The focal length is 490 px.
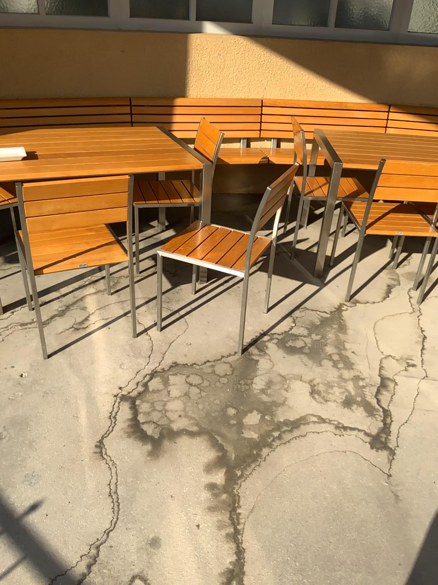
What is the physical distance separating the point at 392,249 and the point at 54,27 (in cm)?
290

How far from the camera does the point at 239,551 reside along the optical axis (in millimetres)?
1539

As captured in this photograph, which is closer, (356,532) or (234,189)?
(356,532)

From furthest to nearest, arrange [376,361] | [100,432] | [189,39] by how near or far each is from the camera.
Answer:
1. [189,39]
2. [376,361]
3. [100,432]

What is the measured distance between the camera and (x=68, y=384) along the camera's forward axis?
2148 mm

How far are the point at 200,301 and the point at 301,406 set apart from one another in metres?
0.92

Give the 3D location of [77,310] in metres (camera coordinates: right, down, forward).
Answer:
(-0.77, 0.11, 2.63)

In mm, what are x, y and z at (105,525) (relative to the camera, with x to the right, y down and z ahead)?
(-373, 760, 1584)

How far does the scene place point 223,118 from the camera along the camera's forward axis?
407cm

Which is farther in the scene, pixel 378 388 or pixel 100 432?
pixel 378 388

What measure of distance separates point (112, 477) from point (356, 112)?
3.59m

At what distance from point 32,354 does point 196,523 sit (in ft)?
3.84

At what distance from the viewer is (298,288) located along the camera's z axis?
9.89ft

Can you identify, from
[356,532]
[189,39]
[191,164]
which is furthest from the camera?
[189,39]

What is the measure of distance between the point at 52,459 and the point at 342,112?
3.57 m

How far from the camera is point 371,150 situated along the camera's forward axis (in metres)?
3.85

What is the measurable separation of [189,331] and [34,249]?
0.86 metres

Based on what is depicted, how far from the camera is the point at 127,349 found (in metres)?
2.38

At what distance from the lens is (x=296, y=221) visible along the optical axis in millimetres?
3838

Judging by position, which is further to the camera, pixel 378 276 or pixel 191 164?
pixel 378 276

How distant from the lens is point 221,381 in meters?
2.23

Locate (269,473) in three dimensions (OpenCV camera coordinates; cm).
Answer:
(18, 67, 180)

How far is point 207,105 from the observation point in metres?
4.02
